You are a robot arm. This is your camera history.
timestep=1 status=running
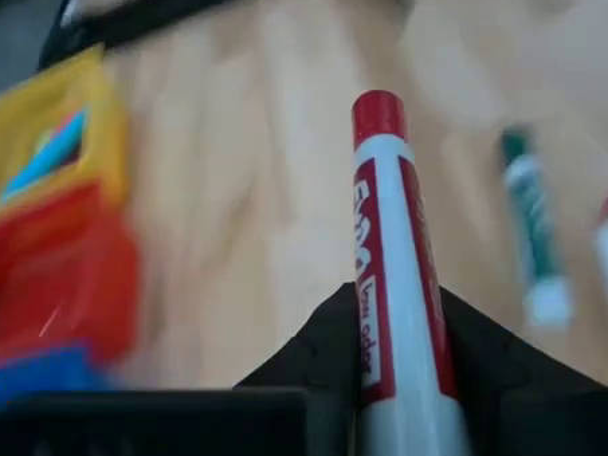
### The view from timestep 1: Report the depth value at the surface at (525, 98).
275 mm

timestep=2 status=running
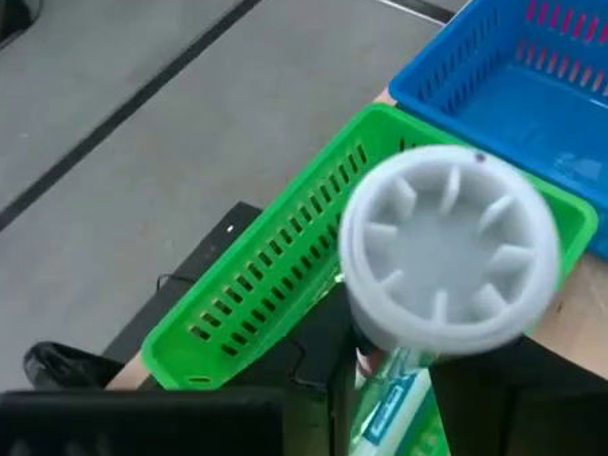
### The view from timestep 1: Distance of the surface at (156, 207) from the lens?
355 mm

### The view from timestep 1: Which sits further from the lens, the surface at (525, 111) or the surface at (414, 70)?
the surface at (414, 70)

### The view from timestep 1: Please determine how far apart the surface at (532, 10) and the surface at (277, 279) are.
281 mm

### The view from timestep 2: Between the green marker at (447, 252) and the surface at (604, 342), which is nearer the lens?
the green marker at (447, 252)

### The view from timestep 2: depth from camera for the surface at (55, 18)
2145 mm

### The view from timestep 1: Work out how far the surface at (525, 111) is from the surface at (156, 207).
280 mm

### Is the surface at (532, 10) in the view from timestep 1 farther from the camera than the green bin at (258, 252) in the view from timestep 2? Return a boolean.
true

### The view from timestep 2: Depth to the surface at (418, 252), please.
64 mm

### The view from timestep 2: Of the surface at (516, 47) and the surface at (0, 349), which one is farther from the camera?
the surface at (0, 349)

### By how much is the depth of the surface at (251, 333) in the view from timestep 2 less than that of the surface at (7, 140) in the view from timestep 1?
199 mm

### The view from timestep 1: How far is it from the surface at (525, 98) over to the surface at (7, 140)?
431 mm

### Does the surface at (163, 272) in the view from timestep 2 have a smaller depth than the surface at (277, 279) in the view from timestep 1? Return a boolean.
false

